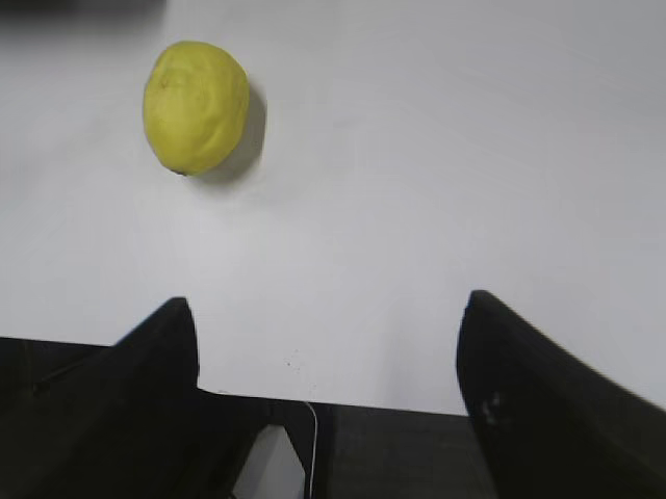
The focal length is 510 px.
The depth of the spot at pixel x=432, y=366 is 33.0 cm.
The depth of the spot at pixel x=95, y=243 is 34.9 cm.
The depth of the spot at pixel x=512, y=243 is 33.6 cm.
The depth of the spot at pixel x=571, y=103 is 34.3 cm.
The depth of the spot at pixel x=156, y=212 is 34.9 cm.
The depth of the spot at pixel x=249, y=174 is 34.9 cm.
